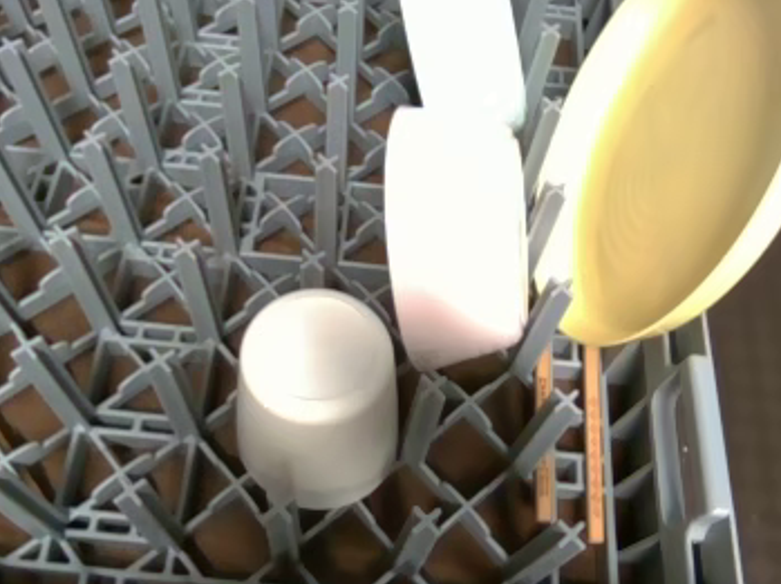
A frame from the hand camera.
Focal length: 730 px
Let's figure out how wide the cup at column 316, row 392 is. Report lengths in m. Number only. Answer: 0.061
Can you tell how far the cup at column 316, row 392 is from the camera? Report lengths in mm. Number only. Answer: 265
